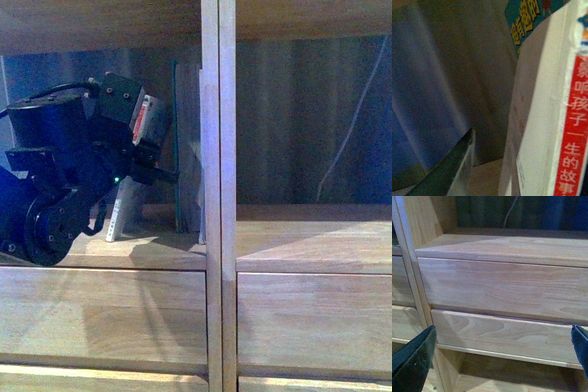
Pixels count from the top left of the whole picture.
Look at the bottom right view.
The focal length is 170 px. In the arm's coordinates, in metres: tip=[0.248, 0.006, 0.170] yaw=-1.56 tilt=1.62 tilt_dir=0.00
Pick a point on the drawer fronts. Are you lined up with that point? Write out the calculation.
Drawer fronts: pixel (522, 284)
Where the gripper would land if it went straight down: (502, 372)
Gap right in the image ~ 0.065 m
Gap up in the image ~ 0.258 m
Image right, in the arm's axes = (cos(yaw), sin(yaw)) = (cos(-1.56), sin(-1.56)) = (0.011, -1.000)
Image up, in the arm's axes = (-sin(yaw), cos(yaw)) = (1.000, 0.011)
Move = gap right * image right + gap up * image up = 0.065 * (0.011, -1.000) + 0.258 * (1.000, 0.011) = (0.259, -0.062) m
New position = tip + move = (0.248, 0.006) + (0.259, -0.062) = (0.507, -0.056) m
Length of the move = sqrt(0.259**2 + (-0.062)**2) = 0.266 m
Lined up (within 0.02 m)? 0.266 >= 0.02, so no
